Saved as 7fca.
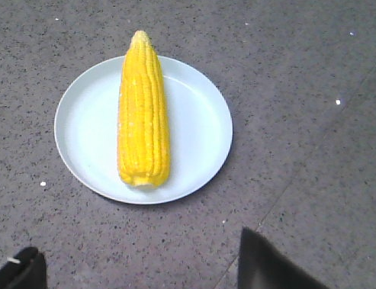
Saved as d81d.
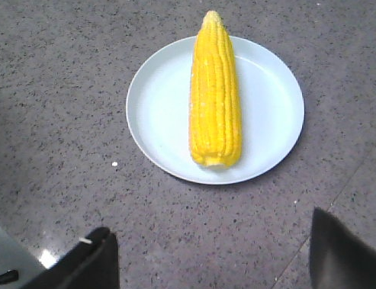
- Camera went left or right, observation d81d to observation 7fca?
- Right.
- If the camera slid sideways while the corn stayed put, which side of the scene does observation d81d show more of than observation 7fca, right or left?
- Left.
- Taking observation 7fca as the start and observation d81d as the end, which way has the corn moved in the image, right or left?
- Right.
